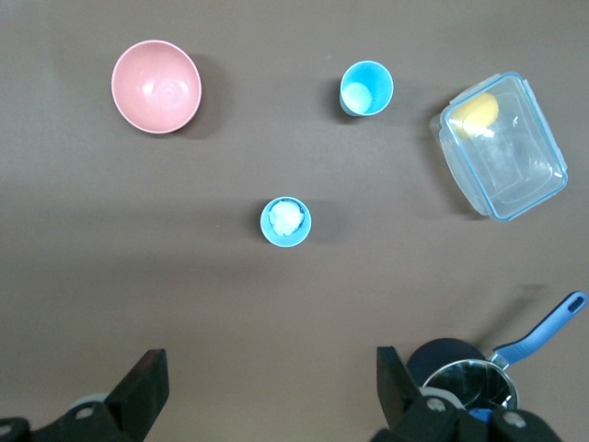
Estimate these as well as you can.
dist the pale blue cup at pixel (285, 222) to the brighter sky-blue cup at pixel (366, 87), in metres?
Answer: 0.258 metres
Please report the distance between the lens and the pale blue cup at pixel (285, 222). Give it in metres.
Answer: 0.599 metres
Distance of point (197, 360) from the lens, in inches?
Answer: 25.6 inches
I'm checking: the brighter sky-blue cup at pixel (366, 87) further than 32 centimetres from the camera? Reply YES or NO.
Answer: YES
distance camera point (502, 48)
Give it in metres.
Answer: 0.582 metres
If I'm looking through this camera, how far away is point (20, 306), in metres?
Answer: 0.631 metres
